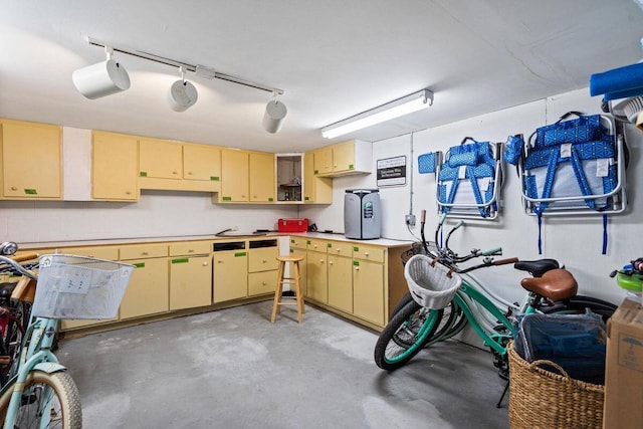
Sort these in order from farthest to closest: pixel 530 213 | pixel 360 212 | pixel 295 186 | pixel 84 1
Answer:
pixel 295 186 → pixel 360 212 → pixel 530 213 → pixel 84 1

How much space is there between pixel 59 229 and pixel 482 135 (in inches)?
188

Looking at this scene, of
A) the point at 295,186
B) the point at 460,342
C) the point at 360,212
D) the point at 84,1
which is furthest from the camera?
the point at 295,186

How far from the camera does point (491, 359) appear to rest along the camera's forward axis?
2693 mm

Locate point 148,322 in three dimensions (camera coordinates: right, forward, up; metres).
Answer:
(-2.09, 3.64, -1.29)

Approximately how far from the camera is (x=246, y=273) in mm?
4270

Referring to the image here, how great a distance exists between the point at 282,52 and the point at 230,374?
7.97ft

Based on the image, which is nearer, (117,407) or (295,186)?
(117,407)

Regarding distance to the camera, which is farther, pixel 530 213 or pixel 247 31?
pixel 530 213

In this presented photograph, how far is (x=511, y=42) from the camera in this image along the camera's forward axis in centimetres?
170

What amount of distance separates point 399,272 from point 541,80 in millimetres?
2102

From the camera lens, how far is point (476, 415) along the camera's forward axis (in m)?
1.97

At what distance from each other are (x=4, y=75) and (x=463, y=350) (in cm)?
430

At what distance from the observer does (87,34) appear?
1.65m

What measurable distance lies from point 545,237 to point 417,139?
163 cm

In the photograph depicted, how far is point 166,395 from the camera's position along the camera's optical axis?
218 centimetres

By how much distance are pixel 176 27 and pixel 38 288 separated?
143 cm

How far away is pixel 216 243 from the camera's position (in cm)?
406

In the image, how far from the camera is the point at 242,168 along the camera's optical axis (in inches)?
179

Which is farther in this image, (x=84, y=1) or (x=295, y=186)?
(x=295, y=186)

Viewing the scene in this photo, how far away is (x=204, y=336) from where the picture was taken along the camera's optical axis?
3232 millimetres

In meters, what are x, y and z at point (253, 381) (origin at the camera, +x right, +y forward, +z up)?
(-0.53, 2.37, -1.31)

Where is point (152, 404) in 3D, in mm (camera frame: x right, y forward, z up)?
(-1165, 2080, -1307)
